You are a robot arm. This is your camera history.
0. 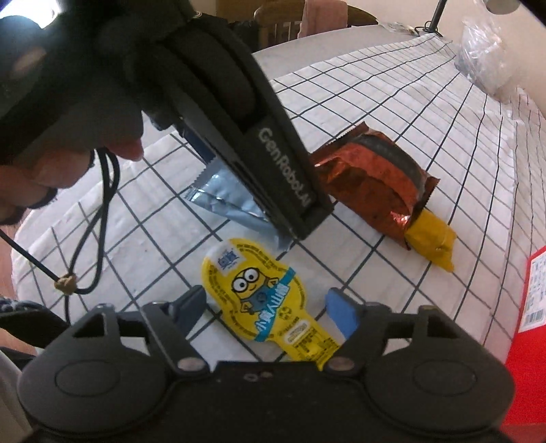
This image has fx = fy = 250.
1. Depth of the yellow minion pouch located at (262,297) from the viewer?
0.155 m
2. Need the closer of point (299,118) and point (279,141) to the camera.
point (279,141)
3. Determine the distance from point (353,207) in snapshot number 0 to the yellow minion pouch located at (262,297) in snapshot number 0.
0.095 m
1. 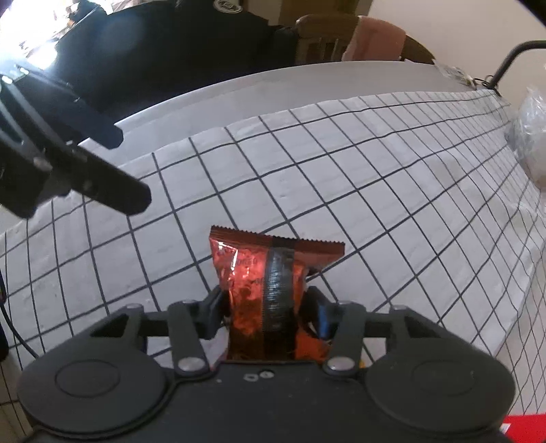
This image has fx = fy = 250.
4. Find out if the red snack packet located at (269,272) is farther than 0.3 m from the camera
no
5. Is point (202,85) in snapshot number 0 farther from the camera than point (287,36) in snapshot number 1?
no
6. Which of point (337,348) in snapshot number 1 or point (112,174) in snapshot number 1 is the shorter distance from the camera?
point (337,348) in snapshot number 1
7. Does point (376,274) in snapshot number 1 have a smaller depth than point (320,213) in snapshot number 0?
no
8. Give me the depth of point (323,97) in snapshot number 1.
0.281 m
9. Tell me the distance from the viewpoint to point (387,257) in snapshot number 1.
0.194 m
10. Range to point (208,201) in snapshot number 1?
0.197 m
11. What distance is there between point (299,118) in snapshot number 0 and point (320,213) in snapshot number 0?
0.189 m
